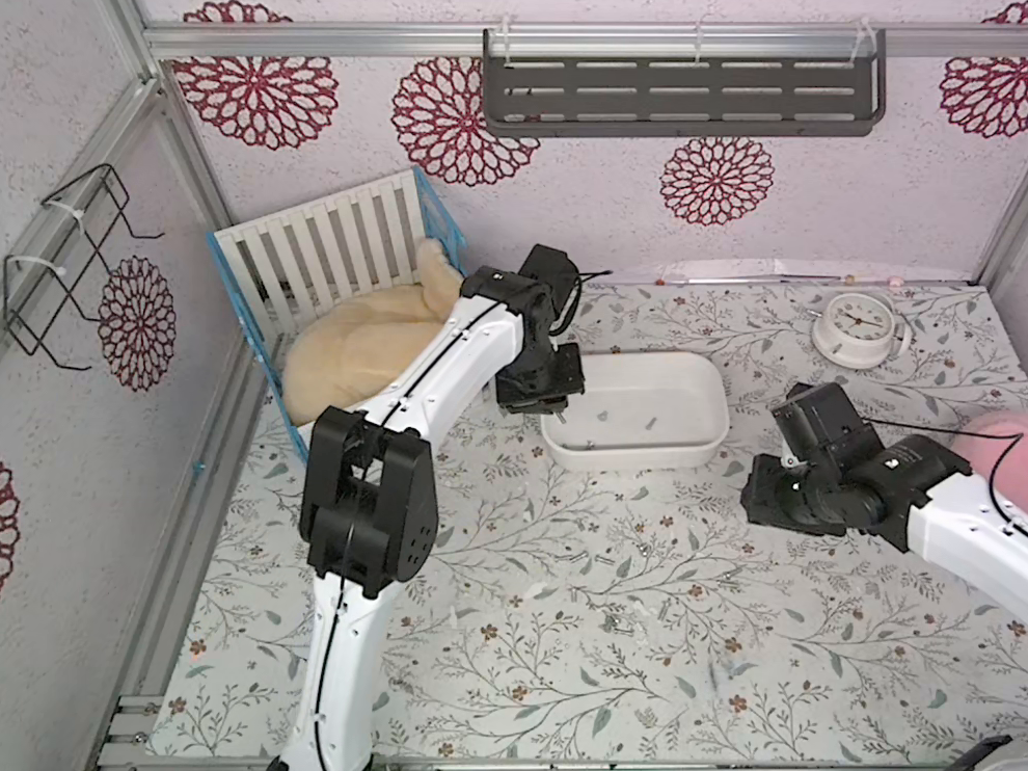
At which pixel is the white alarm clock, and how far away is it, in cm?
(856, 328), 112.9 cm
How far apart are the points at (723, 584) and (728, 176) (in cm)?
59.0
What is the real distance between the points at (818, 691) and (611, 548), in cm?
28.0
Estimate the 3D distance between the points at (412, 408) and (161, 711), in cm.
53.1
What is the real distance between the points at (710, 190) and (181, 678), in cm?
93.9
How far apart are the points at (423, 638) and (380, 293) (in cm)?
53.7
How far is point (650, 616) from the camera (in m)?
0.902
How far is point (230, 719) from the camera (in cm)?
82.7
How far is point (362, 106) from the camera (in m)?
1.040
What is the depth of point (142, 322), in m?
0.984
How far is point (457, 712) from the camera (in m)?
0.833
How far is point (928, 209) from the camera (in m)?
1.177
